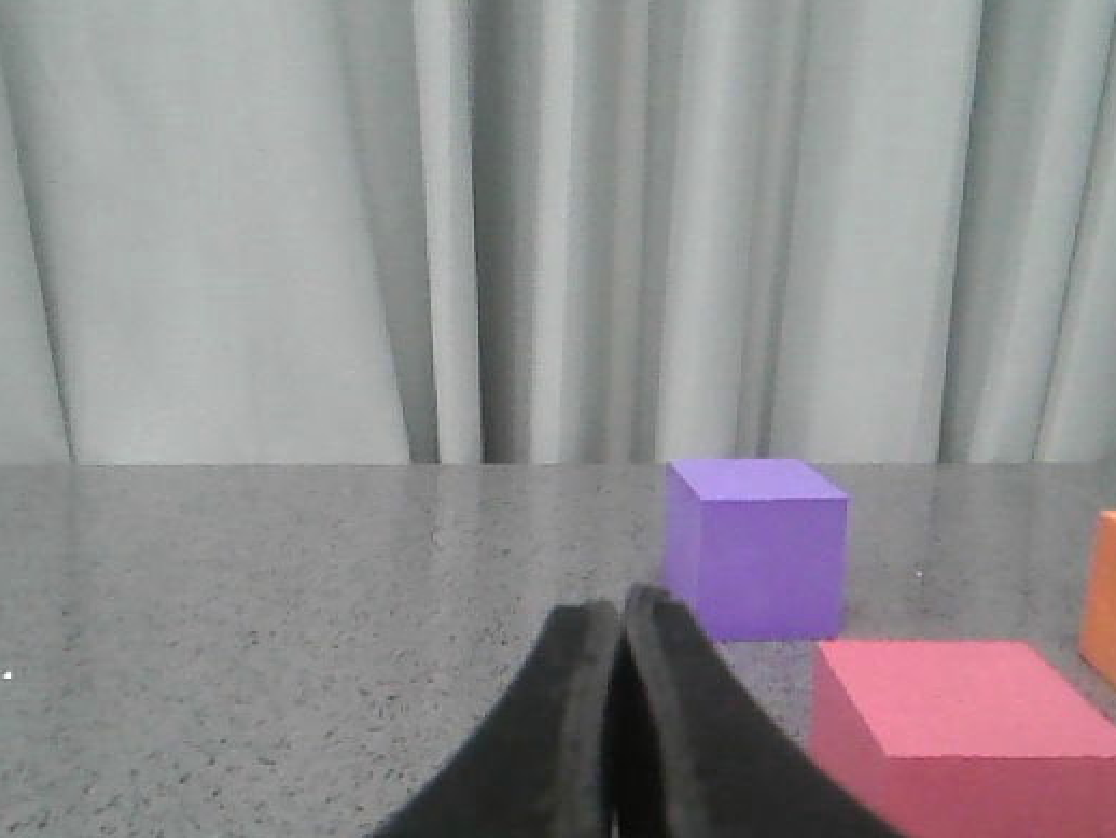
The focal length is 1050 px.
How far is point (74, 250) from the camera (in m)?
0.621
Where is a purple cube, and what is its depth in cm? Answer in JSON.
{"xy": [755, 524], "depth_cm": 41.6}
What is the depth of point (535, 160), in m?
0.647
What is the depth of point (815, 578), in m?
0.426
